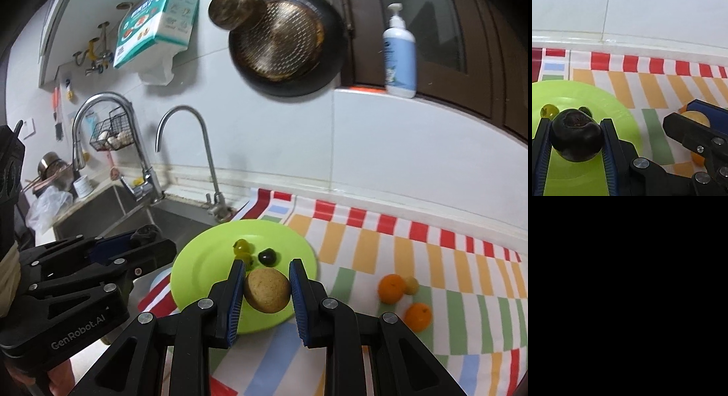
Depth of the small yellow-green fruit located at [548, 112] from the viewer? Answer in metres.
0.273
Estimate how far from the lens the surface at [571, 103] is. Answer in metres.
0.323
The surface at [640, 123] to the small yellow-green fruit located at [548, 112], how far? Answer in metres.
0.148
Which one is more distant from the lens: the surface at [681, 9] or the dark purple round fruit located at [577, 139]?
surface at [681, 9]
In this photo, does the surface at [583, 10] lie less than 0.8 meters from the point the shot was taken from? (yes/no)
Yes.
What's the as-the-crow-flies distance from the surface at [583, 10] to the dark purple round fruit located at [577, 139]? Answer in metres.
0.344
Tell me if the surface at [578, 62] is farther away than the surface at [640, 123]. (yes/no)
Yes.
